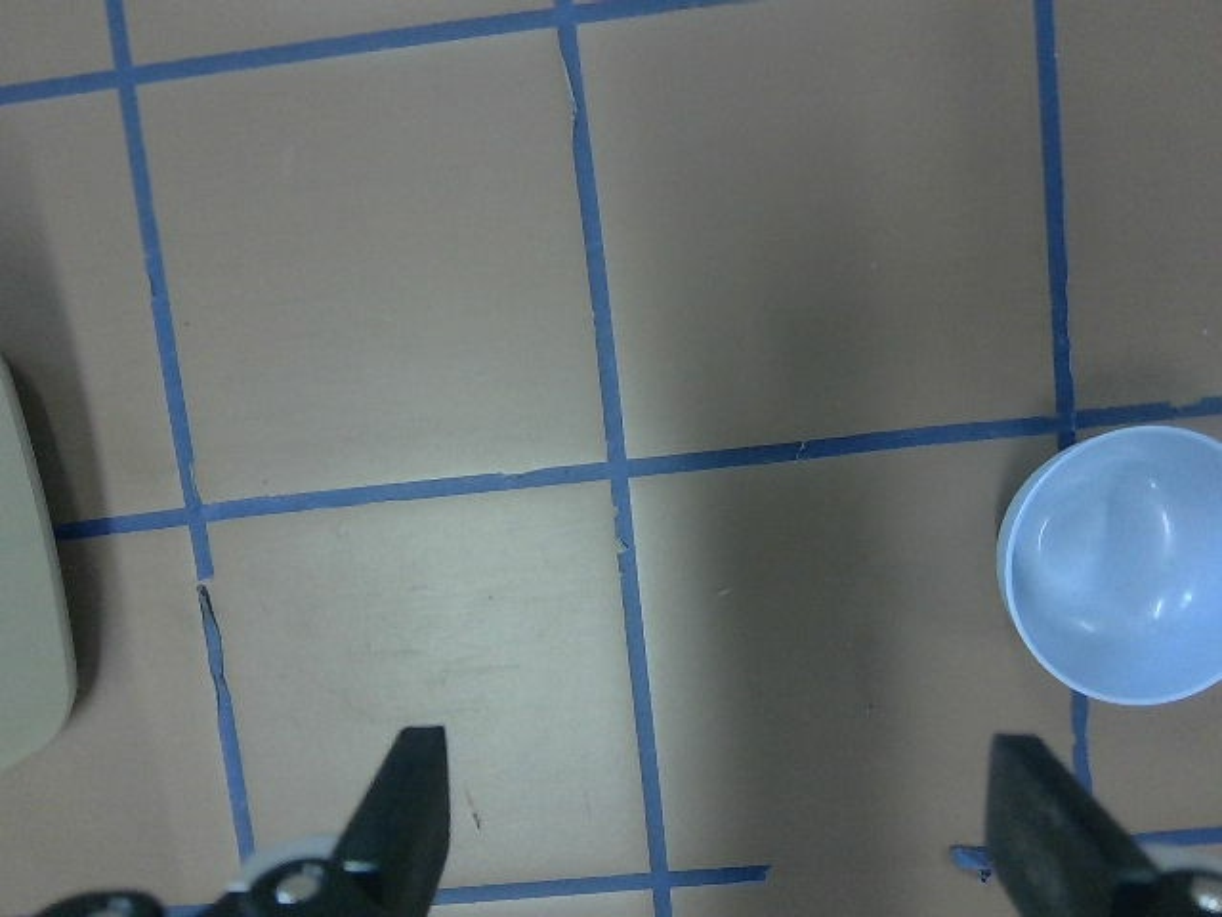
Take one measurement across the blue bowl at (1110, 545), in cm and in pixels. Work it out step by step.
Actual span ≈ 13.3 cm
Opposite edges: (1109, 434), (1109, 700)
Span in the image = 700 − 434 = 266 px
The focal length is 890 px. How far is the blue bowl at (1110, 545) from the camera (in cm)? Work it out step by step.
Depth = focal length × actual span ÷ span in the image = 890 × 13.3 ÷ 266 = 44.5 cm
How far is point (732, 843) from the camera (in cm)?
51.1
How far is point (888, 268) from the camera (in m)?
0.471
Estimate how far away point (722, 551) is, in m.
0.492
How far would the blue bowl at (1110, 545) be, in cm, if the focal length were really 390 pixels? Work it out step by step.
Depth = focal length × actual span ÷ span in the image = 390 × 13.3 ÷ 266 = 19.5 cm
